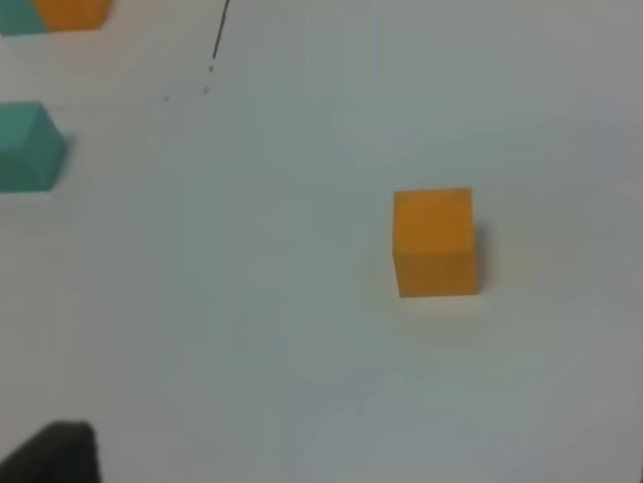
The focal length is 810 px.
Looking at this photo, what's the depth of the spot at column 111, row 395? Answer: 40.7 centimeters
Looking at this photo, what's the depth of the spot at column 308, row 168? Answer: 48.7 centimeters
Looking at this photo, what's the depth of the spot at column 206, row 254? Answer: 45.6 centimeters
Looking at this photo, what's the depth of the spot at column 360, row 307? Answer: 41.8 centimeters
